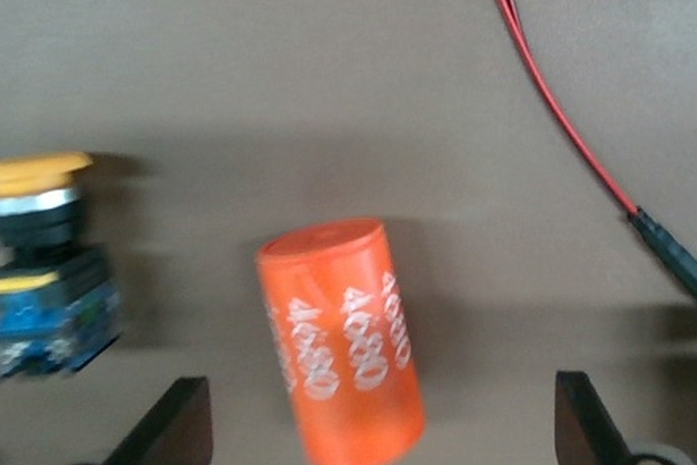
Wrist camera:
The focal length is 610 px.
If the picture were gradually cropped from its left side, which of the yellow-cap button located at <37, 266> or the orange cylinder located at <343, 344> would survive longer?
the orange cylinder

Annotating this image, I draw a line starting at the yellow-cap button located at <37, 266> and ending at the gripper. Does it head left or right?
right

